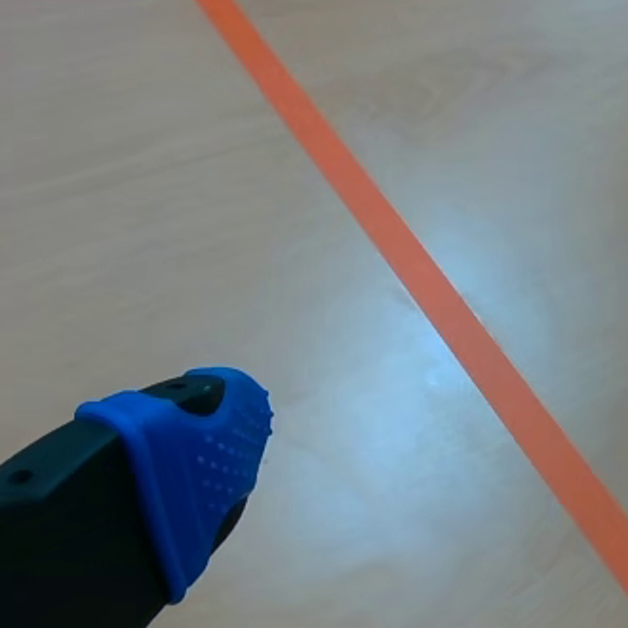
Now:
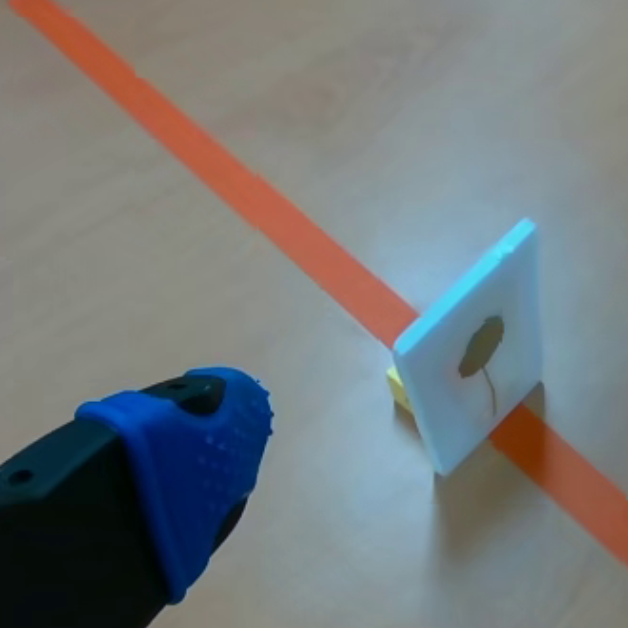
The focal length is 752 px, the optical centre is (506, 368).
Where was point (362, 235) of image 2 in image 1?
[429, 222]
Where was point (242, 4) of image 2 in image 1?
out of view
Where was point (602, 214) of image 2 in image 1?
out of view
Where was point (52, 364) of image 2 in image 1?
[134, 264]
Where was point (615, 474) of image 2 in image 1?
[604, 477]
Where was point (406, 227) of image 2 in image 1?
[468, 225]
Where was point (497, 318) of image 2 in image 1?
moved
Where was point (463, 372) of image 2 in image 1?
moved
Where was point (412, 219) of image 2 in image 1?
[474, 220]
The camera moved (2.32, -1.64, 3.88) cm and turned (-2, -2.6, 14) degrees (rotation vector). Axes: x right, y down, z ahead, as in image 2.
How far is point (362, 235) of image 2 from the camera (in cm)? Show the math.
In image 1: (429, 222)
Lens distortion: small
Without the rotation = (429, 222) rotated by (2, 2.6, -14) degrees = (426, 215)
Disparity in x = 426 − 362 = 64 px
Pixels from centre = 426 − 506 = -80 px
Depth = (focal length × move right − pixels from centre × move ahead) ÷ disparity = (752 × 2.32 − (-80) × 3.88) ÷ 64 = (1744.64 − (-310.4)) ÷ 64 = 2055.04 ÷ 64 = 32.1 cm
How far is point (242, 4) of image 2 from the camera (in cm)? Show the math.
In image 1: out of view, so can't triangulate
Estimated depth ≈ 40.4 cm
